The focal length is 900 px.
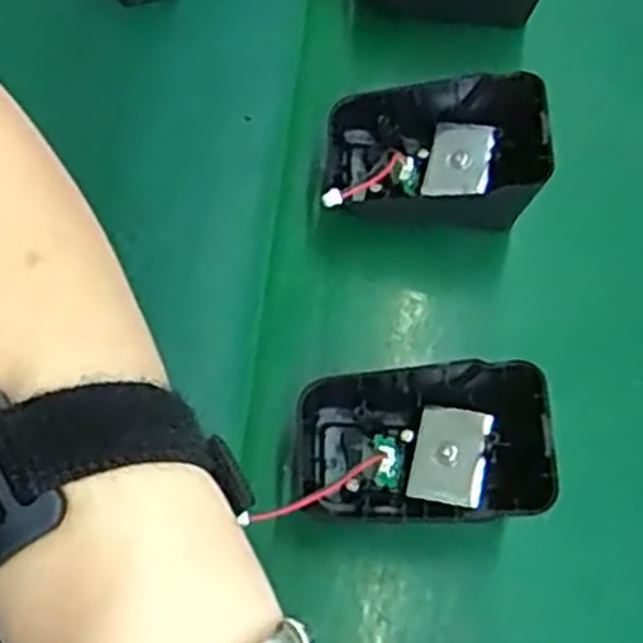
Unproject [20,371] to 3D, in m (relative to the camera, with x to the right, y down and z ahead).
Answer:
(-0.065, 0.011, 0.193)

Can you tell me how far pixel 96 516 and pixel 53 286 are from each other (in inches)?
2.22

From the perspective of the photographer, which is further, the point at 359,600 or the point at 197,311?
the point at 197,311

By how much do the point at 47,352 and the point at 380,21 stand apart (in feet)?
0.70

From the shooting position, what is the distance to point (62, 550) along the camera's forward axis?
178 mm

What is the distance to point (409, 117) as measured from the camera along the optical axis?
0.31 metres

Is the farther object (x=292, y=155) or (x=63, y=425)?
(x=292, y=155)

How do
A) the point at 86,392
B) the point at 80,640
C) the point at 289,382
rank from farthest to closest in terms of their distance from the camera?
the point at 289,382
the point at 86,392
the point at 80,640

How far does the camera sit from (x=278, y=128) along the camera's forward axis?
315 mm

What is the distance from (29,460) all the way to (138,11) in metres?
0.20

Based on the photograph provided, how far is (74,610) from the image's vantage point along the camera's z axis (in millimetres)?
175

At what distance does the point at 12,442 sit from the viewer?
18.2cm

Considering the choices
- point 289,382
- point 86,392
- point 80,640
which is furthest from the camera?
point 289,382

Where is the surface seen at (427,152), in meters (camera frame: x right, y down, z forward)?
(0.036, -0.058, 0.313)

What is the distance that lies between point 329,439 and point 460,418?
0.04 m

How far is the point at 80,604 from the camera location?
6.88 inches

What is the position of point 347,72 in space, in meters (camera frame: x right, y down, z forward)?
(0.009, -0.090, 0.330)

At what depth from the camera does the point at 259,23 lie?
1.111 ft

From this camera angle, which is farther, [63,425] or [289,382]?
[289,382]

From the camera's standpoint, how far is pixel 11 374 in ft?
0.63

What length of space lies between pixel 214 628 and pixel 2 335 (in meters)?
0.08

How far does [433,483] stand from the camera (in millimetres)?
254

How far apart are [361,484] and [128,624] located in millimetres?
99
